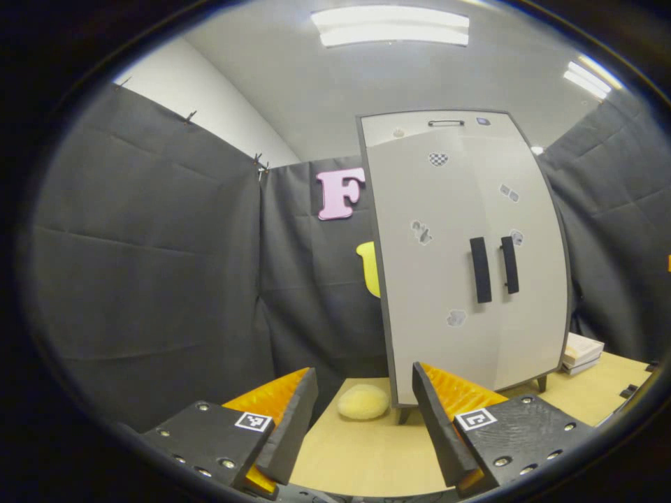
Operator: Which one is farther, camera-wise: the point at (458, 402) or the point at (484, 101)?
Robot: The point at (484, 101)
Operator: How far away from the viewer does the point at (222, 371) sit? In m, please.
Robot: 0.469 metres
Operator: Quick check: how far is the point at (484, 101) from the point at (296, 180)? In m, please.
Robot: 1.609 metres
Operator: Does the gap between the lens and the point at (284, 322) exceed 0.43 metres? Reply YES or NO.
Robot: YES
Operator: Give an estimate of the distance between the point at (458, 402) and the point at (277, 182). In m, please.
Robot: 0.839 metres
